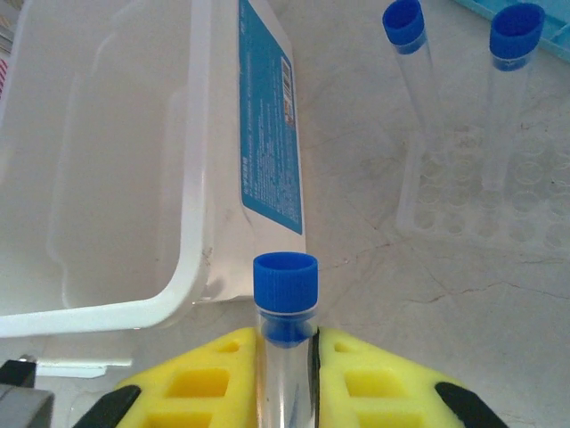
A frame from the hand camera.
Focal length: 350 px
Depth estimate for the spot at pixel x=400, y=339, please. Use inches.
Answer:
About 10.3 inches.
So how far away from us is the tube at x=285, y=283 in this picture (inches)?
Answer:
About 3.0 inches.
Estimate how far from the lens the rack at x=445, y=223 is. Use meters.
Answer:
About 0.265 meters.
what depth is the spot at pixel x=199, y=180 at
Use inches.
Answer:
About 6.4 inches.
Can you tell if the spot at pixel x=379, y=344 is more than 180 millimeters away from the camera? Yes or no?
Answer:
Yes.
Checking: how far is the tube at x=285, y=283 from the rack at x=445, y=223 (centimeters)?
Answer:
About 22.7 centimeters.
